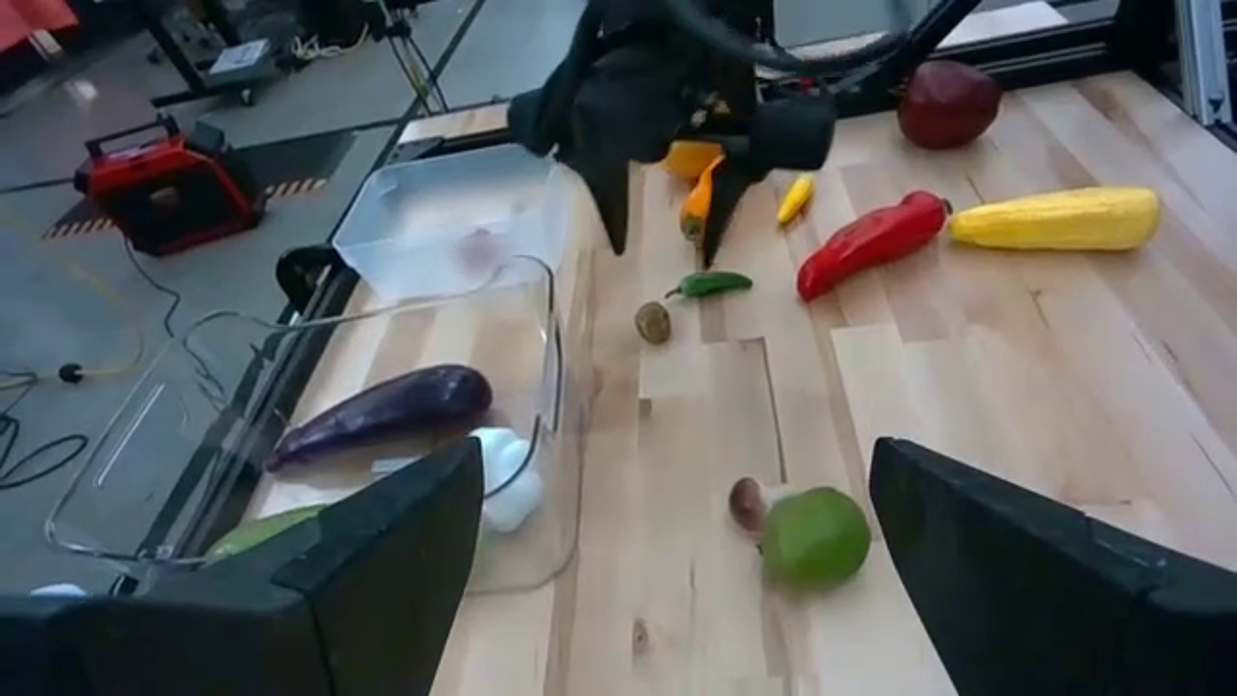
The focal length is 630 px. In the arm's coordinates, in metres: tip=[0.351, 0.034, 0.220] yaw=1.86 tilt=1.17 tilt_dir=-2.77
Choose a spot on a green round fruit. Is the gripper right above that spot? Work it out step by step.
Green round fruit: at (812, 536)
Where the gripper would land: below the picture
Gap right in the picture: about 0.040 m
Gap up in the picture: about 0.086 m
Picture right, in the arm's axes = (cos(yaw), sin(yaw)) = (cos(1.86), sin(1.86)) = (-0.285, 0.958)
Picture up, in the arm's axes = (-sin(yaw), cos(yaw)) = (-0.958, -0.285)
Move = gap right * picture right + gap up * picture up = 0.040 * (-0.285, 0.958) + 0.086 * (-0.958, -0.285) = (-0.094, 0.014) m
Goal = tip + move = (0.351, 0.034) + (-0.094, 0.014) = (0.257, 0.048) m
Distance to move = sqrt((-0.094)^2 + 0.014^2) = 0.095 m
Lined up (within 0.02 m)? 0.095 >= 0.02, so no
